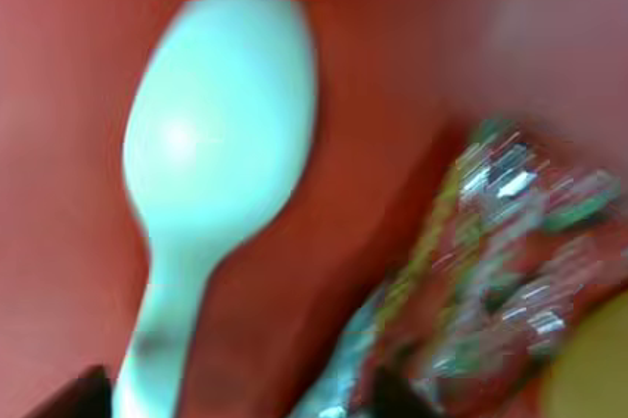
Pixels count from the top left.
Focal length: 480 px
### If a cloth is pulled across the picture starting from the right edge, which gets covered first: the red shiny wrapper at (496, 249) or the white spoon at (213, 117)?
the red shiny wrapper

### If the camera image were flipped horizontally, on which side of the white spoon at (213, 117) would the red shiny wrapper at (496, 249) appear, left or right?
left

